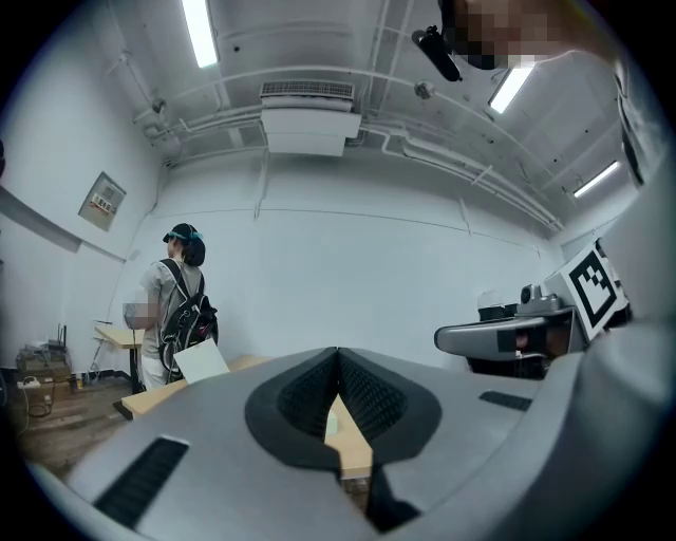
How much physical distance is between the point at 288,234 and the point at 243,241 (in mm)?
474

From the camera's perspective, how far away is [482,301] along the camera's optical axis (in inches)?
58.71

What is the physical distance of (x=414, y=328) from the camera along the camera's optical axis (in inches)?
54.71

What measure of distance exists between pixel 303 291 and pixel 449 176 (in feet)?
9.622

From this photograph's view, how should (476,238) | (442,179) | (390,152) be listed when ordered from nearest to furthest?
(390,152) → (476,238) → (442,179)

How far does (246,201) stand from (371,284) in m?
1.645

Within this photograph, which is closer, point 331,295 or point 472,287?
point 331,295

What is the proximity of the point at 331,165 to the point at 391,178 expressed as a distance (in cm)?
83.6

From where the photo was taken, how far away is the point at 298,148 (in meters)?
1.591

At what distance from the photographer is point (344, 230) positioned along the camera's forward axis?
5.270 ft

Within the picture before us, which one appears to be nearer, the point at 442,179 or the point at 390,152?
the point at 390,152

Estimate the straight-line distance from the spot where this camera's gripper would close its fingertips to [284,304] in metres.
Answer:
1.336

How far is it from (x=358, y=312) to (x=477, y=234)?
83.79 inches

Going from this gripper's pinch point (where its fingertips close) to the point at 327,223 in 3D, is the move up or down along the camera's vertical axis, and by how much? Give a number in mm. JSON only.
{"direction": "up", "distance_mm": 535}

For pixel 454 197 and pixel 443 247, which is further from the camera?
pixel 454 197

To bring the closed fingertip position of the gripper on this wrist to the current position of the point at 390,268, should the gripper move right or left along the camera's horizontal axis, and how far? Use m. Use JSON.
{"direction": "right", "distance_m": 0.510}

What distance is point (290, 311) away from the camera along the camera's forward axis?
132.3 cm

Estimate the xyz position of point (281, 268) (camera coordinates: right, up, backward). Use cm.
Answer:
(-52.3, 0.9, -142.1)

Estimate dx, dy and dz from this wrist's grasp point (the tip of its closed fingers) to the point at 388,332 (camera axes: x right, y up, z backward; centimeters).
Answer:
(44.5, -51.4, -124.4)

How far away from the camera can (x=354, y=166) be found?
1946 mm

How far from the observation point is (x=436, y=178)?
2097 millimetres

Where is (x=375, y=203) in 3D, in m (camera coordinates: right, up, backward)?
(0.443, 0.791, -1.785)

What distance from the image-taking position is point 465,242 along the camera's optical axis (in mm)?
1780

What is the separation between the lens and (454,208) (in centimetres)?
194.4

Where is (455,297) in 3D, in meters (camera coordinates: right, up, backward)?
(1.314, -0.309, -1.535)

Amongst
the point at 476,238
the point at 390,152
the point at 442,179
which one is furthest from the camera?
the point at 442,179

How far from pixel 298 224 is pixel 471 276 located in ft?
7.012
